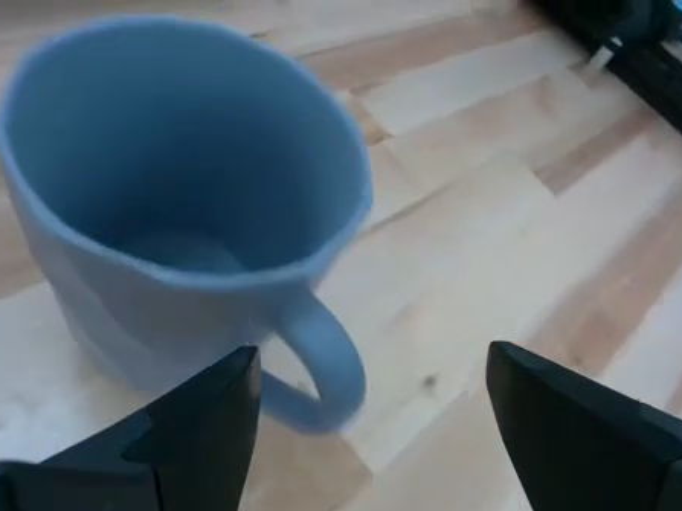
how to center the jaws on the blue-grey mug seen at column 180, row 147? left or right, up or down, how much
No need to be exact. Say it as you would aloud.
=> fifty-nine millimetres left, forty-one millimetres up
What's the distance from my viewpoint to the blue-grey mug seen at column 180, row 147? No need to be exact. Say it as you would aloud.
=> one hundred sixty-five millimetres
